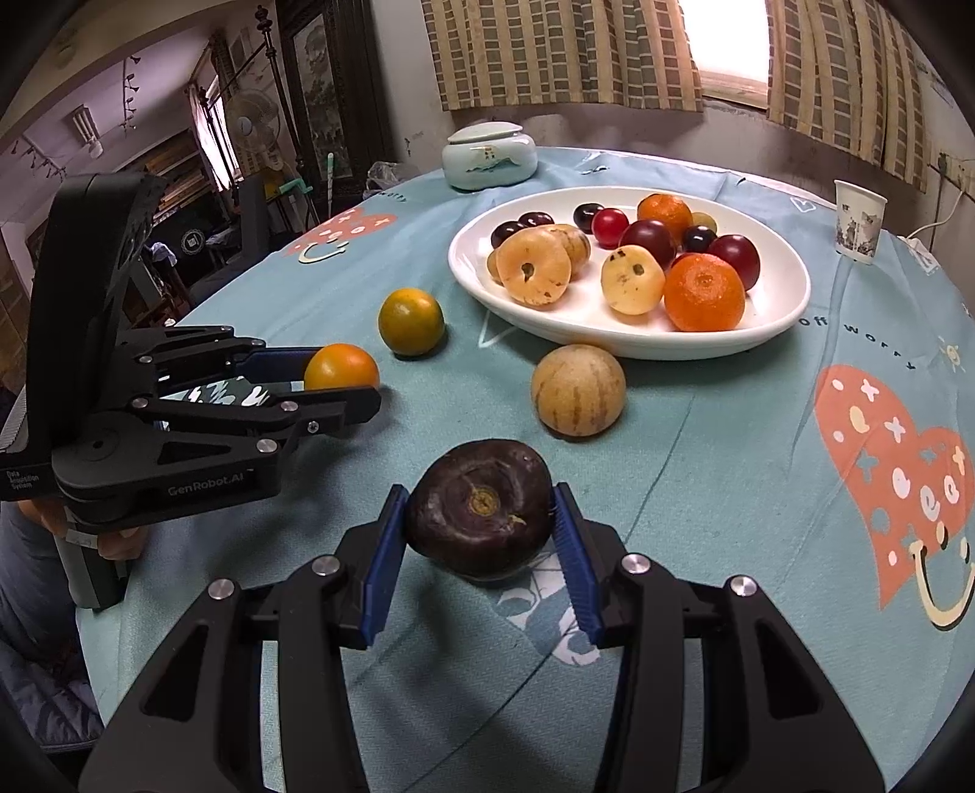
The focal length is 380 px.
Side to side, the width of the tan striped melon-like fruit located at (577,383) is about 4.0 cm.
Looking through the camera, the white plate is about 17.7 cm away.
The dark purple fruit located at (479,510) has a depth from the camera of 10.7 cm.
